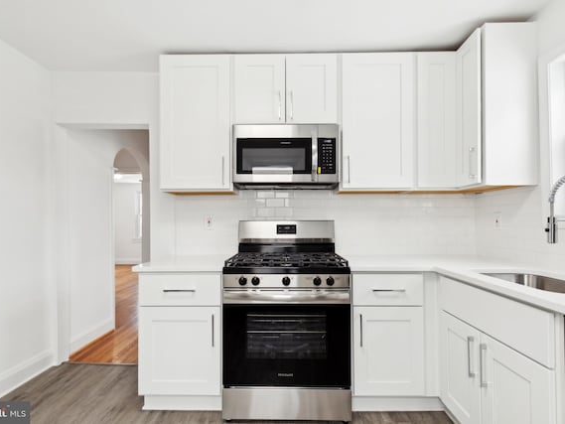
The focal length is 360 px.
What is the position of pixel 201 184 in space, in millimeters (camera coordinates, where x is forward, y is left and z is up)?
(2479, 569, 194)

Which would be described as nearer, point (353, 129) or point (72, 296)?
point (353, 129)

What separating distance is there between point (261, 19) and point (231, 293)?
65.6 inches

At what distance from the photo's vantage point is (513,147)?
7.03 ft

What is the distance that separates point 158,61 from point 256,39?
33.5 inches

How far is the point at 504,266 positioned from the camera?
84.5 inches

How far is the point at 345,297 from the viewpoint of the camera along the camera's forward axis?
210 cm

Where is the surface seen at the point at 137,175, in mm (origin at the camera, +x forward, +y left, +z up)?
(8458, 3460, 877)

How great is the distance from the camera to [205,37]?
7.79 ft

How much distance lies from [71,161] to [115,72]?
87 centimetres

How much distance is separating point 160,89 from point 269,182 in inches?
39.3

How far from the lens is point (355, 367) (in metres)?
2.14

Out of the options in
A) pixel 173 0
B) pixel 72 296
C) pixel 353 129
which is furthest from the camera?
pixel 72 296

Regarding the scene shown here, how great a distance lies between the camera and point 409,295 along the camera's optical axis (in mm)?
2152

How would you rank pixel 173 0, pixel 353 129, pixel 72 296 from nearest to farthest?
1. pixel 173 0
2. pixel 353 129
3. pixel 72 296

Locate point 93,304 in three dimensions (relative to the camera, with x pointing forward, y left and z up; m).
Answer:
(3.49, 1.86, -0.91)

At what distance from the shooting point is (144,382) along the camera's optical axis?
218 cm

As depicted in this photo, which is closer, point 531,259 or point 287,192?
point 531,259

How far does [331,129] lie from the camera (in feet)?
8.03

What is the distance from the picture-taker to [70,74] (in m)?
2.91

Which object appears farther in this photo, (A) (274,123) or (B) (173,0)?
(A) (274,123)

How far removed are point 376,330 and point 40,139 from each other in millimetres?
2871

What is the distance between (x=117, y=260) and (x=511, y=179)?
29.7 ft
